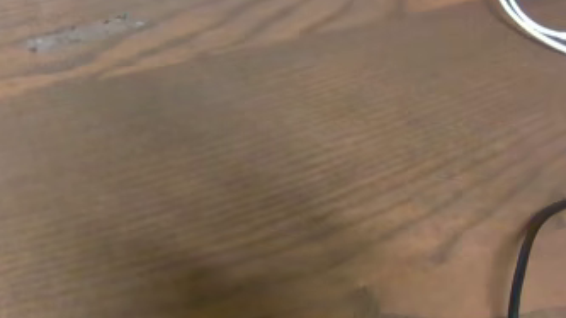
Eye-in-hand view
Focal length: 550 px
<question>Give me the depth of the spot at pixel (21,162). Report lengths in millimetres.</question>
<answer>~307 millimetres</answer>
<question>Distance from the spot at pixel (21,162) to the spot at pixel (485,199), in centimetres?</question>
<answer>~27.1 centimetres</answer>
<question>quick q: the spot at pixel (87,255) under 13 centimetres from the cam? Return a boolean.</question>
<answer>False</answer>
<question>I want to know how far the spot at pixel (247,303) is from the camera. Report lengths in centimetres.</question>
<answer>~28.0 centimetres</answer>
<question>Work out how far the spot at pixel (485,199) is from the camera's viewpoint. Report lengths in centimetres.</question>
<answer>~33.9 centimetres</answer>
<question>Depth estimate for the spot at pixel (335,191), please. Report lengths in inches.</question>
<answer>~12.9 inches</answer>
